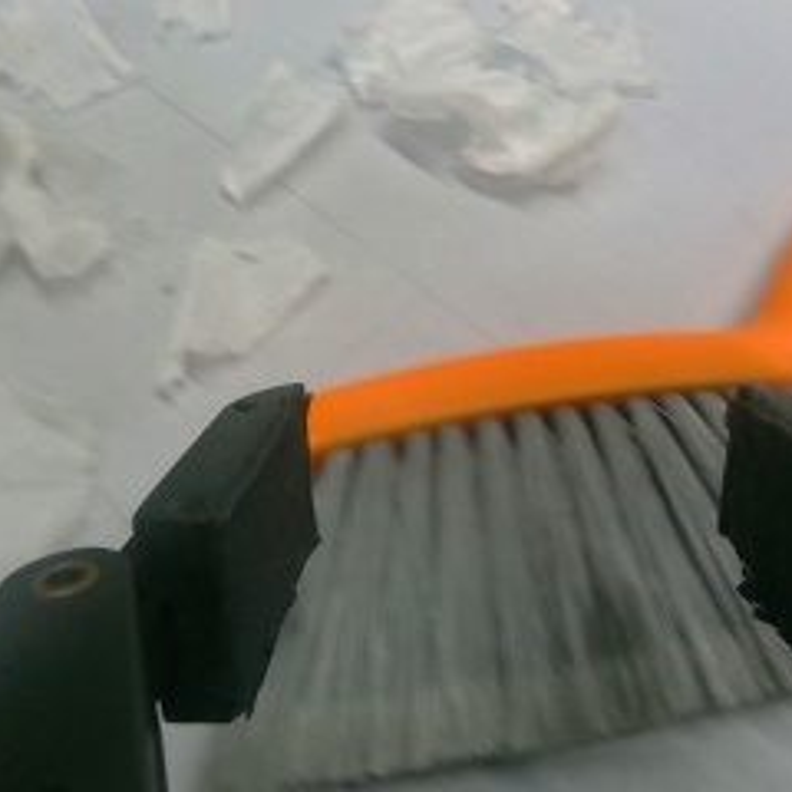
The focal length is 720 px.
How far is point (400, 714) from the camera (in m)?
0.124
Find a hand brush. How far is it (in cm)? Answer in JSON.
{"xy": [519, 618], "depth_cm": 13.2}
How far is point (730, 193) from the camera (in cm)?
21.3
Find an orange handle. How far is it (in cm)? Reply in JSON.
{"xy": [575, 371], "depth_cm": 15.3}
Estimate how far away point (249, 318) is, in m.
0.182
